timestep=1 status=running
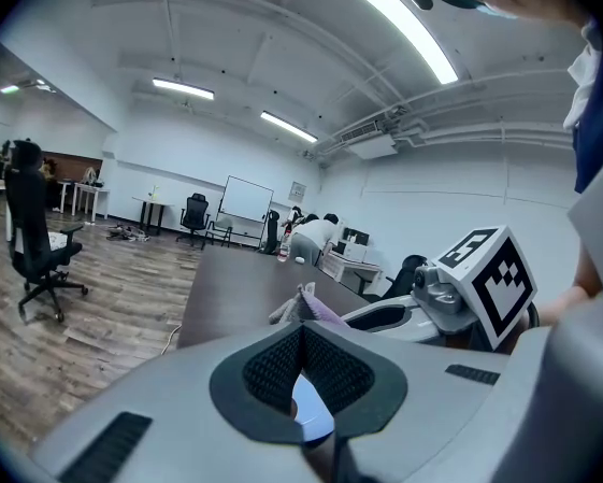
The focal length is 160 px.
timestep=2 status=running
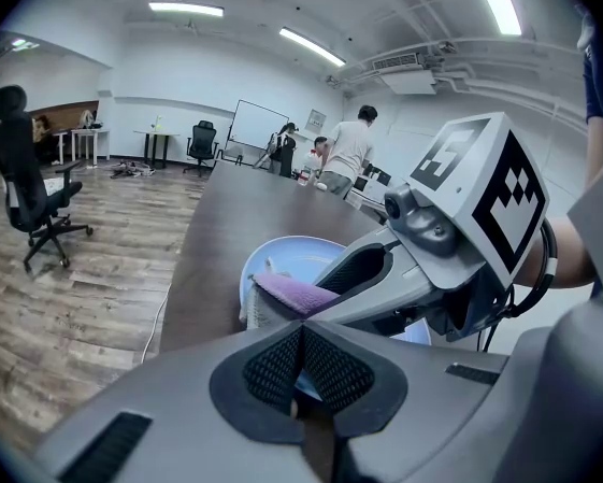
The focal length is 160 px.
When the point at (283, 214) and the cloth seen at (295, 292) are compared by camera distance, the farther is the point at (283, 214).
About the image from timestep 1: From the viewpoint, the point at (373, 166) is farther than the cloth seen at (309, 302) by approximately 3.3m.
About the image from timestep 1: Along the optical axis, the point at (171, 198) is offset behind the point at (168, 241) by 0.5m.
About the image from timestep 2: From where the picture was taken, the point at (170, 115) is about 2.6m away.
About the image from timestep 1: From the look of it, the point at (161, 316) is 1.1m from the camera.
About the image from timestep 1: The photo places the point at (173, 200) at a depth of 3.5m.
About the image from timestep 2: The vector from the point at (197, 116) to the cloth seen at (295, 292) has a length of 4.8m.
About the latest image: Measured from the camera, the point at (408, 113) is 2.4m away.
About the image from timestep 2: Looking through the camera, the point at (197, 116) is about 2.9m away.
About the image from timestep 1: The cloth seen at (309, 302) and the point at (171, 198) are 4.9m apart.
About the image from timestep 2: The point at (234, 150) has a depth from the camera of 3.1m.
